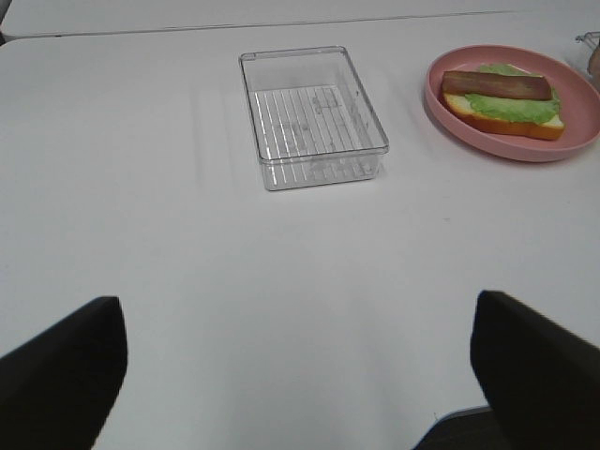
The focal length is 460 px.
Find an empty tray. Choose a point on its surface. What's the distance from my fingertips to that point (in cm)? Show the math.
Where the fingertips would meet: pixel (297, 326), depth ≈ 12.1 cm
Empty tray: pixel (313, 118), depth ≈ 56.5 cm
Forward = object depth - fingertip depth = 56.5 - 12.1 = 44.4 cm
Right of the fingertips ≈ 1.9 cm
Down from the fingertips ≈ -13.7 cm
Straight-line distance = √(forward² + right² + down²) = √(44.4² + 1.9² + (-13.7)²) = 46.5 cm
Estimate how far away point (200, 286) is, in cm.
40.8
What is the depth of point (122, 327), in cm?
11.9
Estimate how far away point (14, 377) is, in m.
0.080
